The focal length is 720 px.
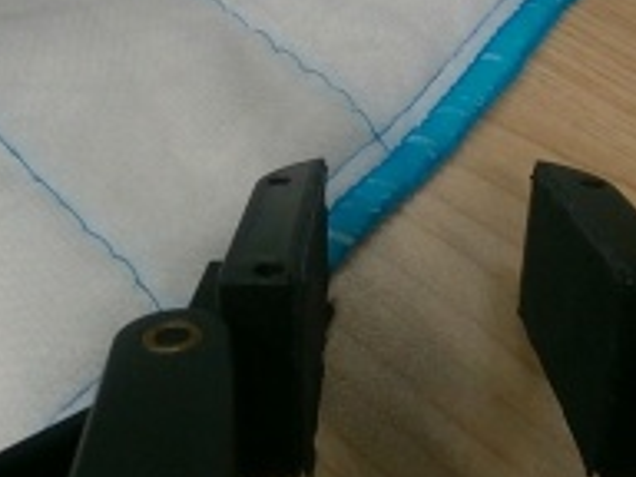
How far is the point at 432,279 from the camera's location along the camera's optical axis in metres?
0.112

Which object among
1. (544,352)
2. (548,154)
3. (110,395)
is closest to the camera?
(110,395)

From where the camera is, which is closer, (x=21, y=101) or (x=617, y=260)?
(x=617, y=260)

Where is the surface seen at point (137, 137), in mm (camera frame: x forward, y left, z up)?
(123, 30, 17)

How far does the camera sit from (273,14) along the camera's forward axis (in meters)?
0.135

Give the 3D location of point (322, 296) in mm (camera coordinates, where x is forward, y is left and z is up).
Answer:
(96, -1, -7)

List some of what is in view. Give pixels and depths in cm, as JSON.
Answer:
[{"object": "cloth", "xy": [67, 44], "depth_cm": 13.2}]

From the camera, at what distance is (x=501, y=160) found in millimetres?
122

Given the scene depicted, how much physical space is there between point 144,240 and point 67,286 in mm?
13

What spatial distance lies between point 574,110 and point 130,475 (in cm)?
10.2

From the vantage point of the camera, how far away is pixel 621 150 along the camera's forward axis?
12.2 cm

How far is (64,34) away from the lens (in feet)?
0.437

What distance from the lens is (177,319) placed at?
7.2cm

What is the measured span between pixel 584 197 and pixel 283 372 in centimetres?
4.0

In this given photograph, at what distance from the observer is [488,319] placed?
0.109 meters

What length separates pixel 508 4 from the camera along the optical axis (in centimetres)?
13.7
